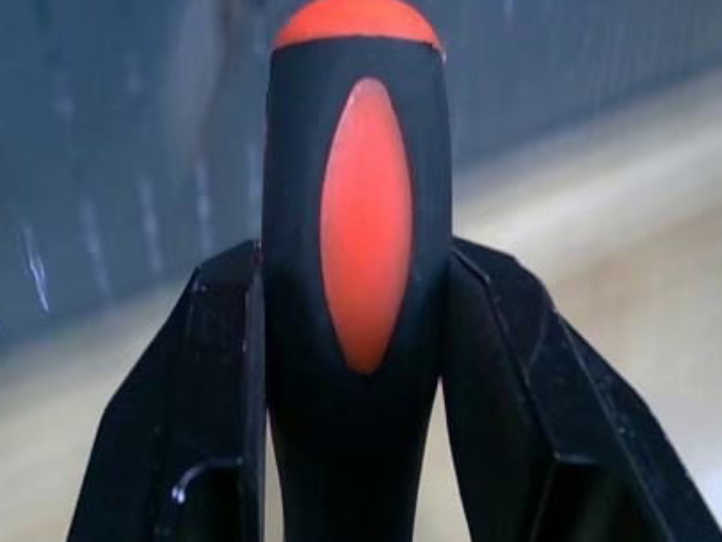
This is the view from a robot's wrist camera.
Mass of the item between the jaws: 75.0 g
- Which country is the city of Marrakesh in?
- Morocco
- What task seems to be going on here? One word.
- Grasping
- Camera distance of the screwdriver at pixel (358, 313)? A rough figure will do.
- 8 cm
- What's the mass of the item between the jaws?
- The item's mass is 75.0 g.
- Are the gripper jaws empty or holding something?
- Holding something
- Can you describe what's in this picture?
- A black handle with an orange-red end and oval inset is held between two black gripper jaws, with a blurry grey and beige background behind it.
